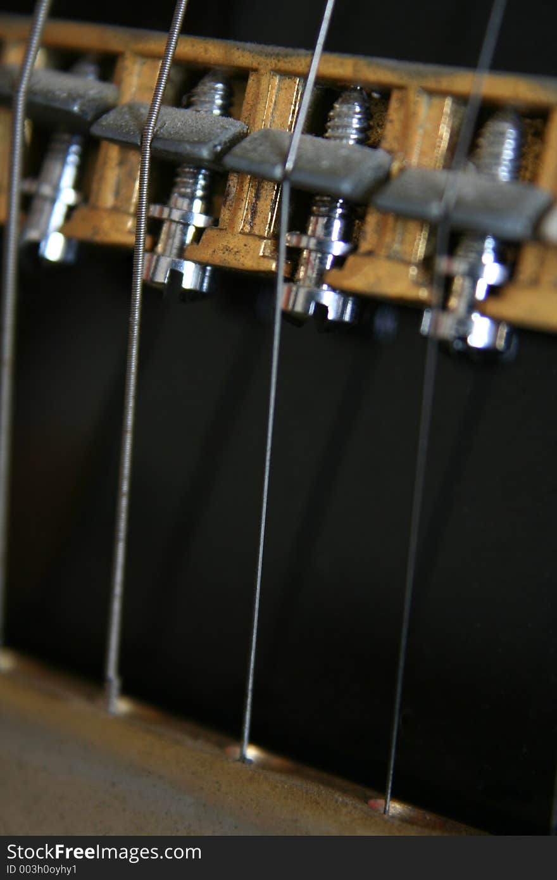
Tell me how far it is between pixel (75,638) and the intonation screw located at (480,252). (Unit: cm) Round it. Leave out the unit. 5
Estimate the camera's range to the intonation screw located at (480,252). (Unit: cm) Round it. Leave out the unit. 8
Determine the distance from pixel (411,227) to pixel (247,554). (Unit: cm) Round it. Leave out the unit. 3
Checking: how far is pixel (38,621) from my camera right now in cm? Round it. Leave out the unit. 11
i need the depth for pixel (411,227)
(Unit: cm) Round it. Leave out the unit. 9
